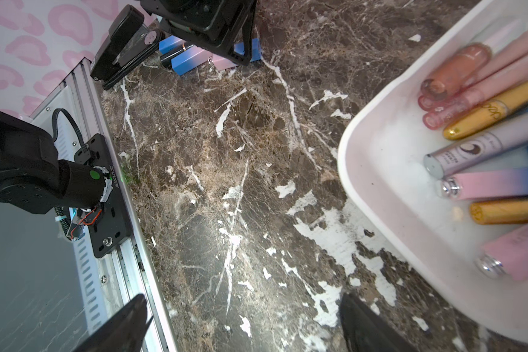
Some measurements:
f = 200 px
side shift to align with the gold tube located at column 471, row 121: 19.8 centimeters right
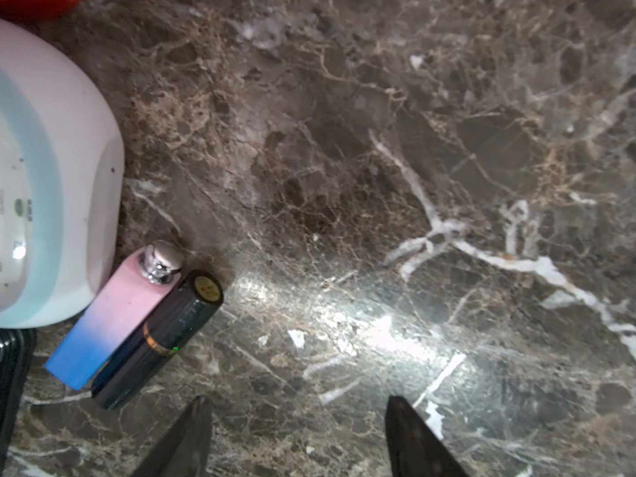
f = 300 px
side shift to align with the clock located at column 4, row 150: 9.0 centimeters left
